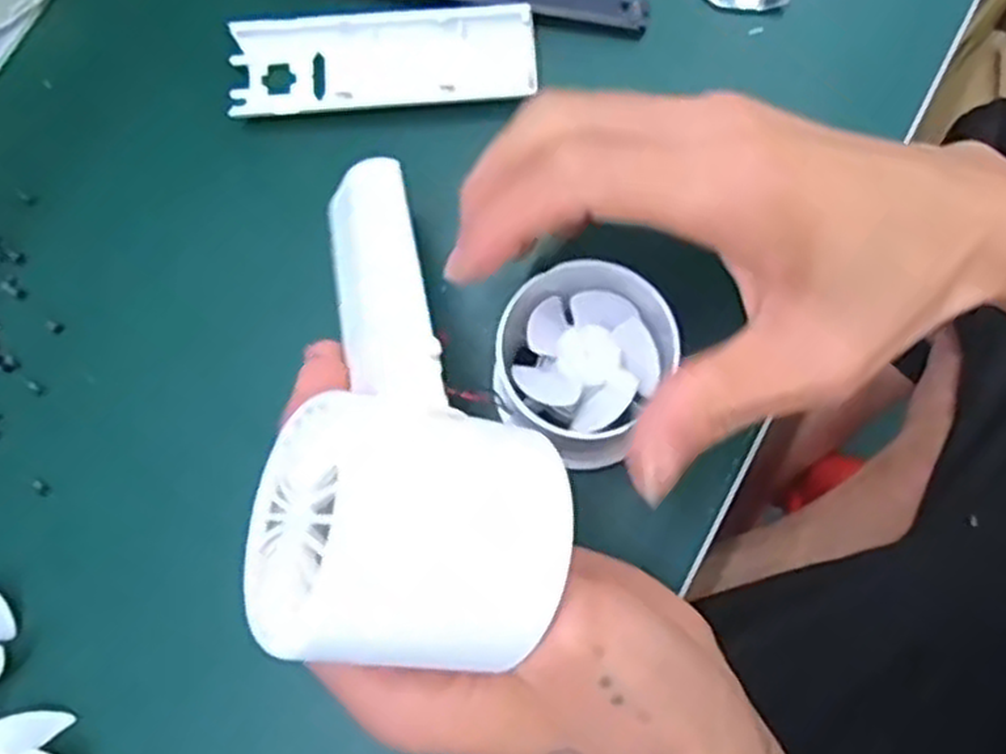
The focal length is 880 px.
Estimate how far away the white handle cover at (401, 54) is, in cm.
30.5
